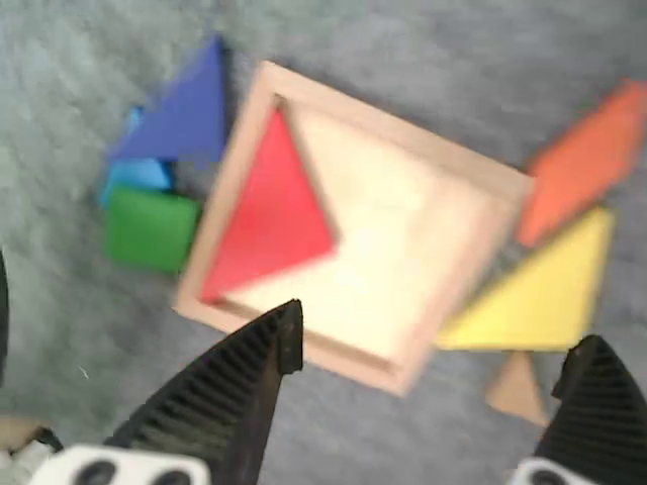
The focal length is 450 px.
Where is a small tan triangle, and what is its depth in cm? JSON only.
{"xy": [516, 389], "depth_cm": 22.9}
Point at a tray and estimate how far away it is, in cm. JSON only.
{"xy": [399, 129], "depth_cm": 18.8}
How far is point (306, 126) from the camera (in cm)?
19.3
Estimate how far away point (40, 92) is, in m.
0.192
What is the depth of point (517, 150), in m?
0.195
